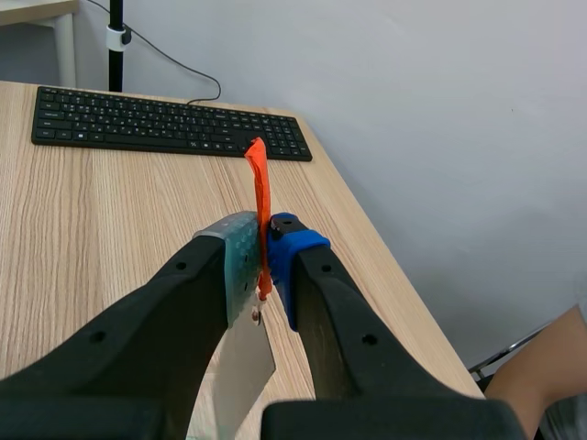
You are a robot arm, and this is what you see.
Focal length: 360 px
Operator: Is the black keyboard at pixel (166, 128) further away from the camera than the strip at pixel (263, 211)? Return JSON.
Robot: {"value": true}
Operator: does the surface at (309, 340) sit further than 56mm away from the lens
Return JSON.
Robot: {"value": true}
Operator: In terms of depth, which comes first from the camera: the surface at (209, 303) or the surface at (211, 83)? Return JSON.
Robot: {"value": "surface at (209, 303)"}
Operator: Report the depth value at the surface at (18, 165). Measure in mm. Return JSON.
Robot: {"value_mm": 428}
Operator: Are the camera and the surface at (218, 283) separated by more than 40mm? Return JSON.
Robot: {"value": true}
Operator: Give me the range from the camera to the surface at (289, 196). Measure in mm. Return JSON.
Robot: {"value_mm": 565}
Operator: Can you tell if the surface at (404, 292) is more than 1000mm away from the camera? Return JSON.
Robot: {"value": false}
